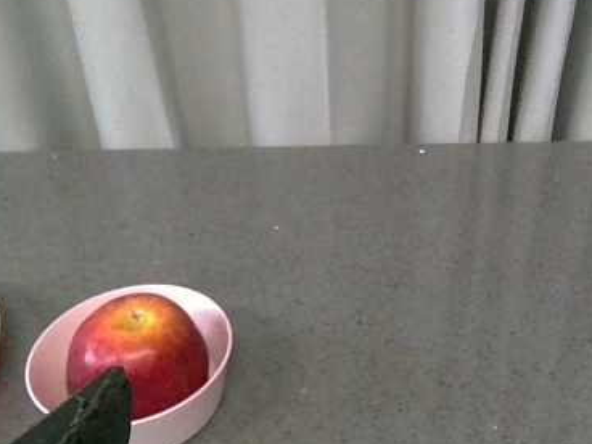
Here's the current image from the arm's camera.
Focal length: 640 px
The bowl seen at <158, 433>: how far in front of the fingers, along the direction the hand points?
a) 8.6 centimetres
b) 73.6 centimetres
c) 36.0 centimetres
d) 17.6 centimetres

d

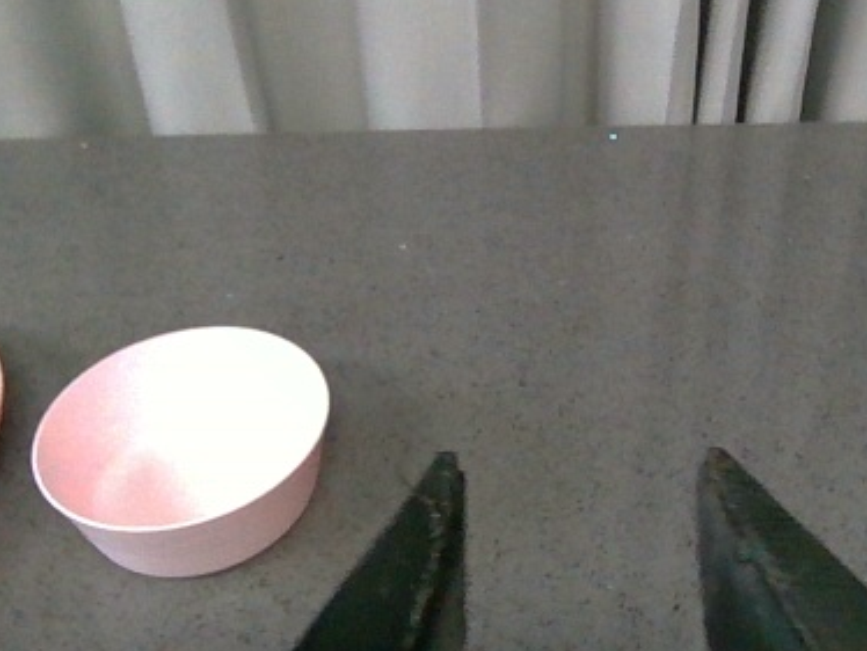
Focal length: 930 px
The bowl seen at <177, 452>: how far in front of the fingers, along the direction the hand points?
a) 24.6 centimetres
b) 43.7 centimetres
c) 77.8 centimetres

a

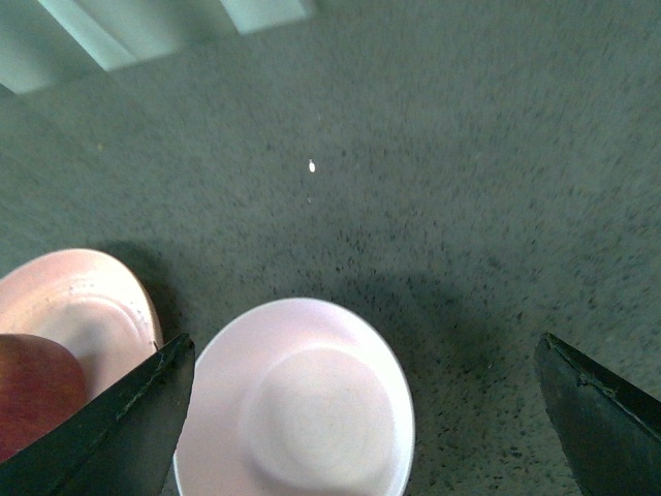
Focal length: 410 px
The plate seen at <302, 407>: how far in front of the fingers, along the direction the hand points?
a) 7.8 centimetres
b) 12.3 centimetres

a

